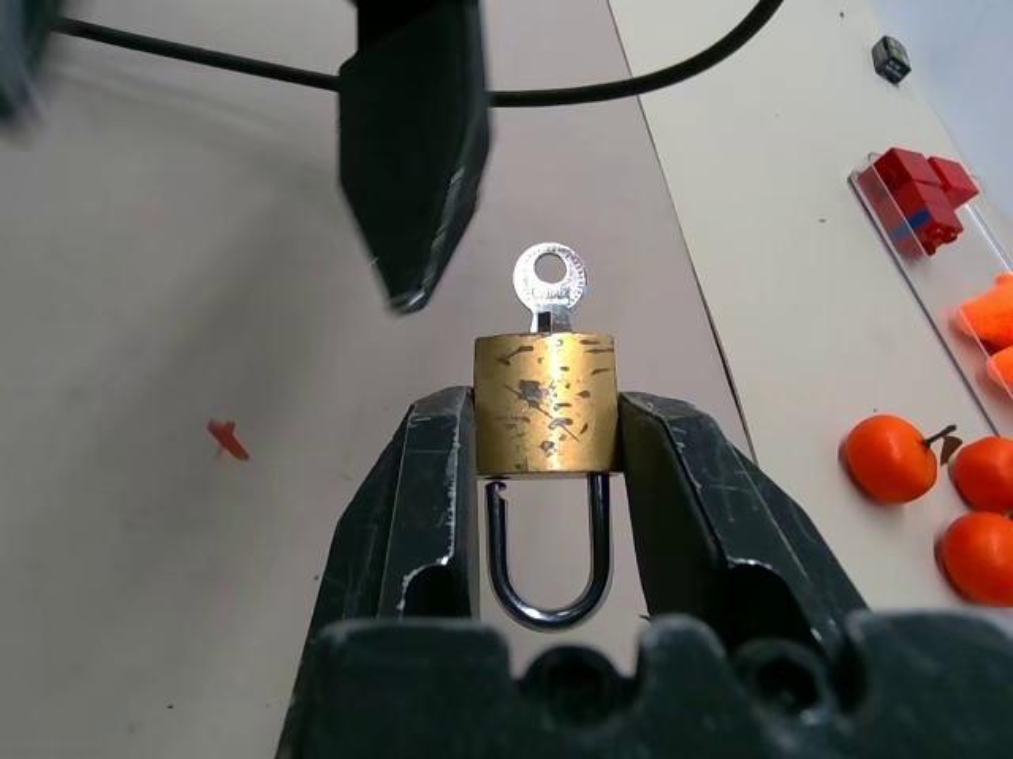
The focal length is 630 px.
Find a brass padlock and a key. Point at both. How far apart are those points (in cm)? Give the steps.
Brass padlock: pixel (546, 400), depth ≈ 9.8 cm
Key: pixel (550, 286), depth ≈ 11.3 cm
Difference across the image ≈ 2.0 cm
Depth difference = 11.3 − 9.8 = 1.5 cm
Total distance = √(difference across the image² + depth difference²) = √(2.0² + 1.5²) = 2.5 cm
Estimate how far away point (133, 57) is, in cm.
23.6
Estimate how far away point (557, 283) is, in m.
0.119
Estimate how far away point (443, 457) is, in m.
0.081
